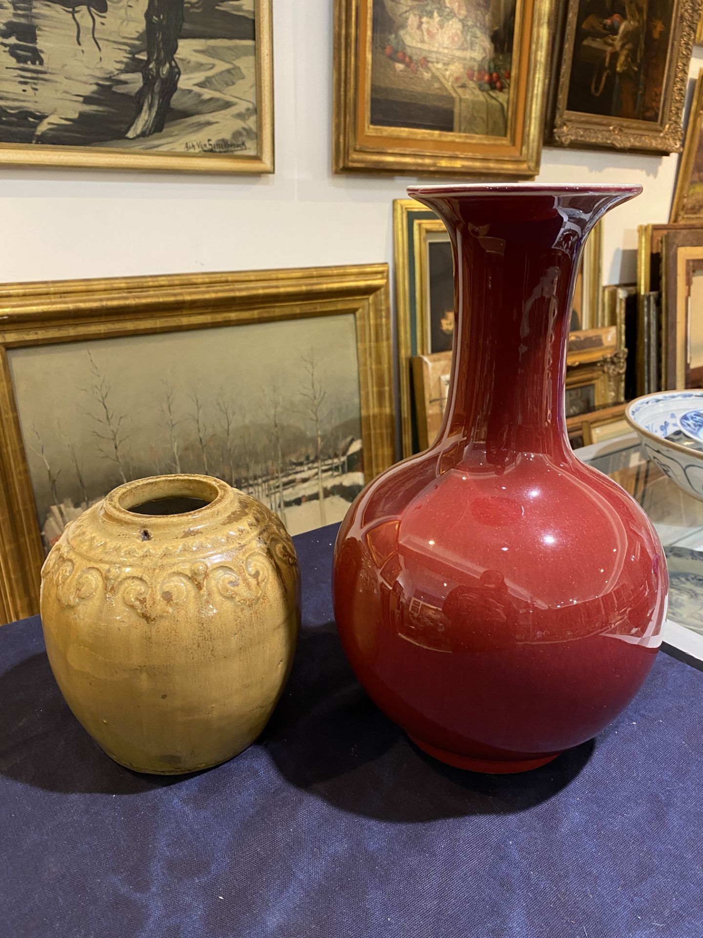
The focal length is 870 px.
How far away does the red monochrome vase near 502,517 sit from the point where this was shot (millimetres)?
564 millimetres
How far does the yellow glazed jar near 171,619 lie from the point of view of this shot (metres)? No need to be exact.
0.57 metres
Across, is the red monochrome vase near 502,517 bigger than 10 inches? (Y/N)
N
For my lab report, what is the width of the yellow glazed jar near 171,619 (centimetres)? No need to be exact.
17 centimetres
